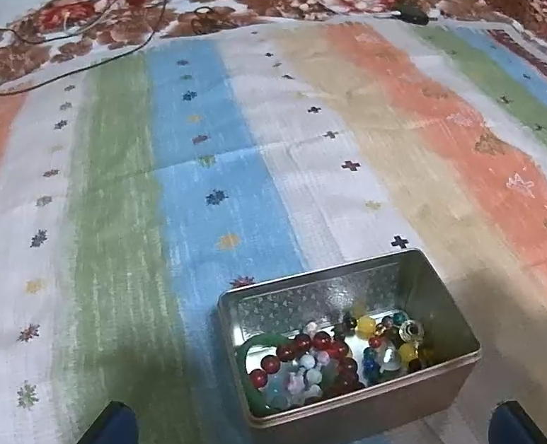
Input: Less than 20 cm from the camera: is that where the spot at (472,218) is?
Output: No.
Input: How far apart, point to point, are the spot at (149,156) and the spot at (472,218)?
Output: About 36.2 cm apart.
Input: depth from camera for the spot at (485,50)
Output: About 76.1 cm.
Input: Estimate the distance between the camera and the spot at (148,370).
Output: About 29.2 cm from the camera.
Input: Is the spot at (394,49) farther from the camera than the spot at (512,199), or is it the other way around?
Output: It's the spot at (394,49).
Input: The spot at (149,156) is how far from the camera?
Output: The depth is 49.4 cm.
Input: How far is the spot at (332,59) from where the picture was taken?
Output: It's roughly 67.8 cm from the lens.
